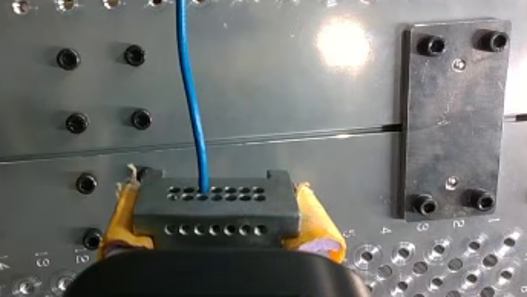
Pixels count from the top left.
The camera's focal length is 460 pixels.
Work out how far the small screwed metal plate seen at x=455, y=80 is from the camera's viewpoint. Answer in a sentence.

The small screwed metal plate seen at x=455, y=80 sits 0.225 m from the camera.

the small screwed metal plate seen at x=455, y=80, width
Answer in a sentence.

The small screwed metal plate seen at x=455, y=80 is roughly 0.048 m across.

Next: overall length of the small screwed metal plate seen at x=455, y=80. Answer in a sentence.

The actual length of the small screwed metal plate seen at x=455, y=80 is close to 0.099 m.

